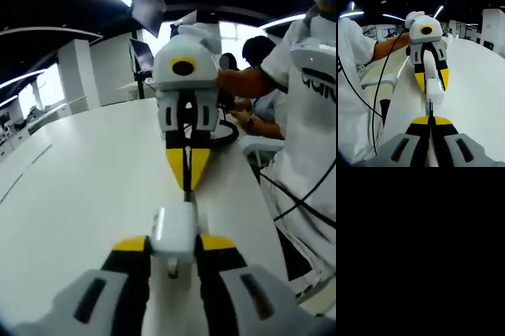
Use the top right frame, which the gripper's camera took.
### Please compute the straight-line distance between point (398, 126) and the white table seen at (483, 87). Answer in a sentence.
Point (398, 126) and the white table seen at (483, 87) are 10.2 inches apart.

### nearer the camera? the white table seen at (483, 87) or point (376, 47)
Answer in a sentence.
In the comparison between the white table seen at (483, 87) and point (376, 47), the closer to the camera is the white table seen at (483, 87).

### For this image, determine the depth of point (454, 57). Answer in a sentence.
The distance from the camera to point (454, 57) comes out to 14.0 inches.

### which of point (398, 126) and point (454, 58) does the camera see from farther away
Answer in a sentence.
Of point (398, 126) and point (454, 58), the one with the larger depth is point (454, 58).

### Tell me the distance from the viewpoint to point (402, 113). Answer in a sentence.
The distance from the camera to point (402, 113) comes out to 5.7 inches.

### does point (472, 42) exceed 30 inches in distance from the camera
yes

